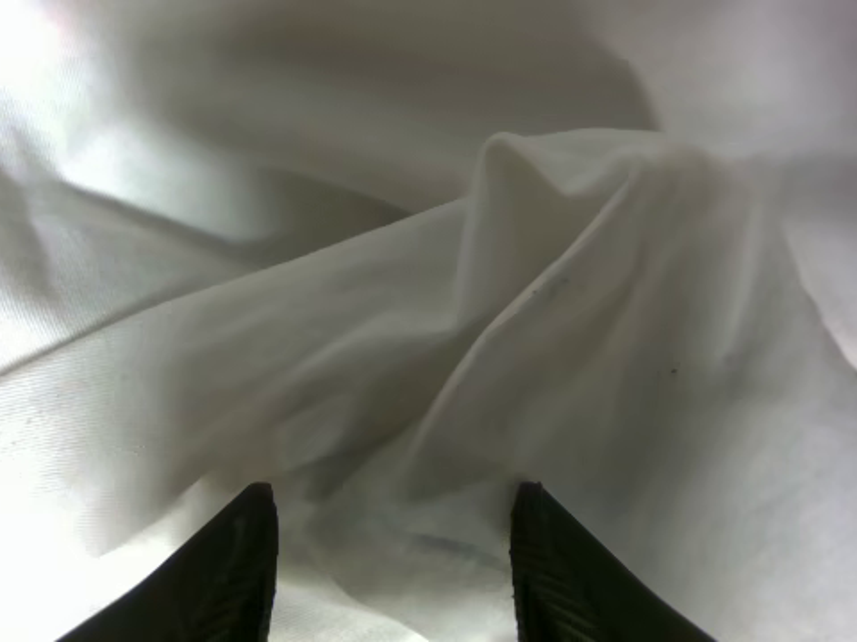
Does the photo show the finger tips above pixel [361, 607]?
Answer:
yes
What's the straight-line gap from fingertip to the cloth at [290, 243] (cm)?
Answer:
6
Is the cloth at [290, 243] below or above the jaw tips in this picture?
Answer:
above
